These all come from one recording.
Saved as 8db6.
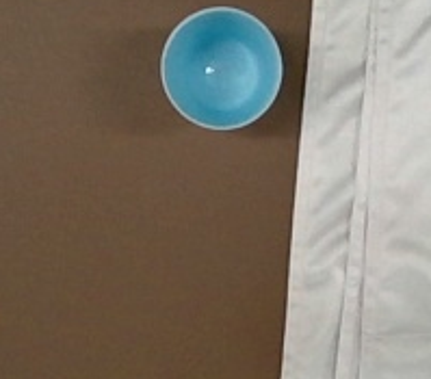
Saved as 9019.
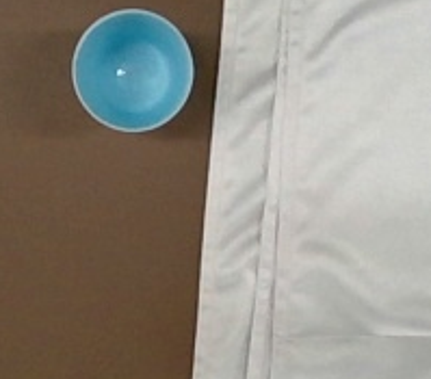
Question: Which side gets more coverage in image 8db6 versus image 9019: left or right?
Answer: left

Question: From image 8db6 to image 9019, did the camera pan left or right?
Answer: right

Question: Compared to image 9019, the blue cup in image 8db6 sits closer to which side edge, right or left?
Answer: right

